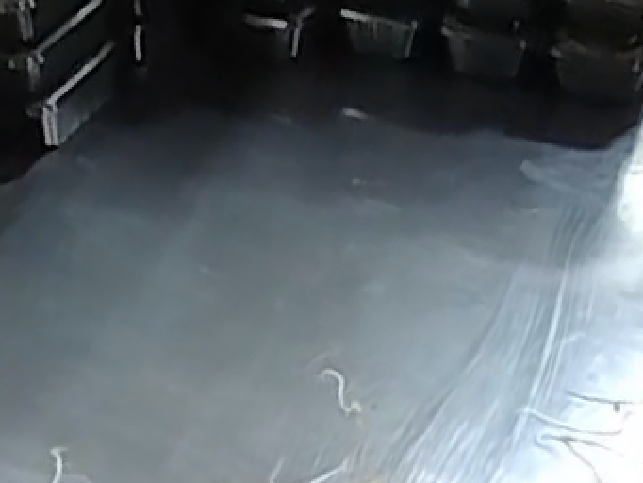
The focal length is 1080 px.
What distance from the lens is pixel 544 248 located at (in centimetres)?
99.9

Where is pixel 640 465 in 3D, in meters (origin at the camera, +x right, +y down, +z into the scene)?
(0.239, 0.168, 0.810)

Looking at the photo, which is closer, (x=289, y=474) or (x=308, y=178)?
(x=289, y=474)

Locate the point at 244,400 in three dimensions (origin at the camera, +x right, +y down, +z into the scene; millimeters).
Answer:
(-61, 127, 864)

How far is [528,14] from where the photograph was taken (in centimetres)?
113.7

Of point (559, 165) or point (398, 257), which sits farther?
point (559, 165)

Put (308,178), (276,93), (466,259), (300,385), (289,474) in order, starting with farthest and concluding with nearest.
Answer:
(276,93) → (308,178) → (466,259) → (300,385) → (289,474)

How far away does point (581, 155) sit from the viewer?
1.098 m

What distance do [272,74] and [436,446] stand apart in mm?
562

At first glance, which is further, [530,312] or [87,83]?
[87,83]

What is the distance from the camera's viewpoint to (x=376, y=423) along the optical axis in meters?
0.843

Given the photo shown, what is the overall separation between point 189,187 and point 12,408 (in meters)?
0.307

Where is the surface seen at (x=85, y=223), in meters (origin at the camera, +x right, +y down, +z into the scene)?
(-0.226, -0.017, 1.043)

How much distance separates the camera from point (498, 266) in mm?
970

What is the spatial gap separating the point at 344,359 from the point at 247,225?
18.5 cm

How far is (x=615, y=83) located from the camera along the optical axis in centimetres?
115.9

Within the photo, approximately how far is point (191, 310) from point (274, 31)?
1.354ft

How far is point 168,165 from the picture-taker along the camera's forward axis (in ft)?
3.743

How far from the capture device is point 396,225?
103.0 centimetres

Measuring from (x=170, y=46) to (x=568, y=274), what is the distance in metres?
0.520

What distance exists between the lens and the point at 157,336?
0.899m

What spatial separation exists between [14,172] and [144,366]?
30.6 centimetres

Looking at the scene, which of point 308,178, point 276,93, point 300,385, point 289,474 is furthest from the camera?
point 276,93
